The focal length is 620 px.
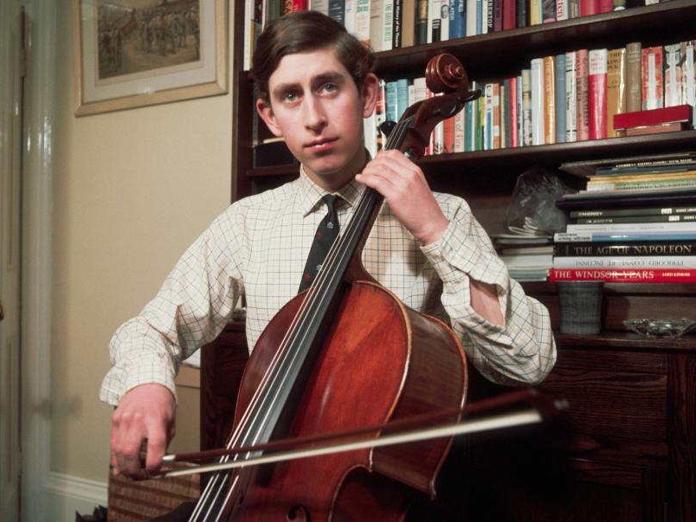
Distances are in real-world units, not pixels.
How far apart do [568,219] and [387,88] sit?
551mm

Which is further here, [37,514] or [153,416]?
[37,514]

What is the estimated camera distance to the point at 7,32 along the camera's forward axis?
1.97 metres

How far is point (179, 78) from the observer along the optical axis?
2.04 metres

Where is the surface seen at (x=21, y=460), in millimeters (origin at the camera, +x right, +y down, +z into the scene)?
(-1182, 723, 2221)

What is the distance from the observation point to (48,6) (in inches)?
88.0

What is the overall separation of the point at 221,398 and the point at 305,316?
0.83 meters

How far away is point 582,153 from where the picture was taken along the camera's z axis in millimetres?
1387

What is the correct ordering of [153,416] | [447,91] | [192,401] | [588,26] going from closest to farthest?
[153,416]
[447,91]
[588,26]
[192,401]

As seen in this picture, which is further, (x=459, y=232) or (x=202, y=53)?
(x=202, y=53)

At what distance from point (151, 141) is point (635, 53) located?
1500 millimetres

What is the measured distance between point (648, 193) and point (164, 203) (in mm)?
1479

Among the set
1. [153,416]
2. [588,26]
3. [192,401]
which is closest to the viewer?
[153,416]

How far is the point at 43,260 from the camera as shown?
2.27 meters

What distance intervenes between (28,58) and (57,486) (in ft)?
5.11

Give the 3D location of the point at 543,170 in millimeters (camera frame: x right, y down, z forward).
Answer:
(468, -216, 1511)

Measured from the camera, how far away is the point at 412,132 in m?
1.00

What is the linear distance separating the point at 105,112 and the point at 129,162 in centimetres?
21

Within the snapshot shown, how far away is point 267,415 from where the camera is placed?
74cm

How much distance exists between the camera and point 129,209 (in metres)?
2.16

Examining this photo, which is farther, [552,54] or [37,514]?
[37,514]

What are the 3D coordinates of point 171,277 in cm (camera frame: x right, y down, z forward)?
(-32, 3, 112)

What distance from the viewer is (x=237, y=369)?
59.9 inches
